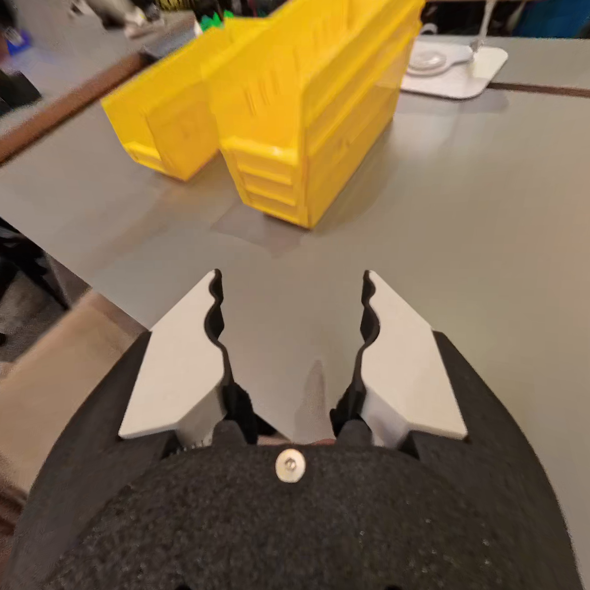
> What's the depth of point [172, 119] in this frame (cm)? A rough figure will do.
34 cm
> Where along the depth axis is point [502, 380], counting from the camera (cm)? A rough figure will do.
21 cm
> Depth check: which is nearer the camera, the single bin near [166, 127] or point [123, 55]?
the single bin near [166, 127]
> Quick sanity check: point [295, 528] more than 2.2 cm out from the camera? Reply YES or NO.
YES
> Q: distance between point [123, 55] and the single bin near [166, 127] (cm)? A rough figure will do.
59 cm
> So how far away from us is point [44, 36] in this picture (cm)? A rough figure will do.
19 cm
